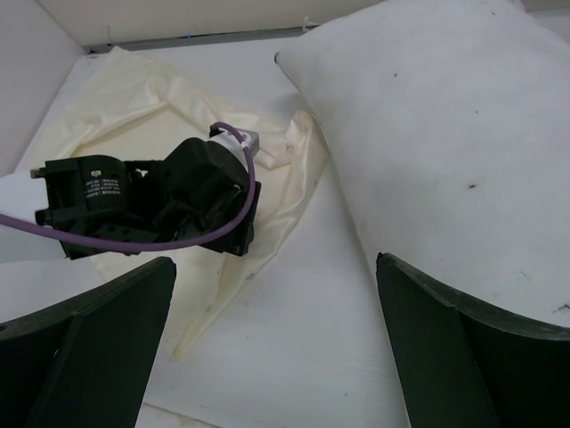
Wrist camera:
Estimate the camera's range to the spot at pixel x=289, y=261. In centimeters, please. -> 51.4
What depth would a depth sensor at the camera report for the spot at pixel x=78, y=23 in centimeters? -> 84.7
Need depth of the spot at pixel x=269, y=234 from the camera. In centimeters, please. -> 52.9
I'd like to know which is nearer the camera: the spot at pixel x=459, y=193 or the spot at pixel x=346, y=107. -> spot at pixel x=459, y=193
Does the spot at pixel x=297, y=323 or the spot at pixel x=505, y=118 sit farther from the camera? -> spot at pixel x=297, y=323
Length of the straight line joining the spot at pixel x=78, y=23 and the spot at pixel x=346, y=107 in centimeters? -> 79.5
Distance from the spot at pixel x=459, y=193 to the spot at pixel x=297, y=323 in centimeters? -> 27.1
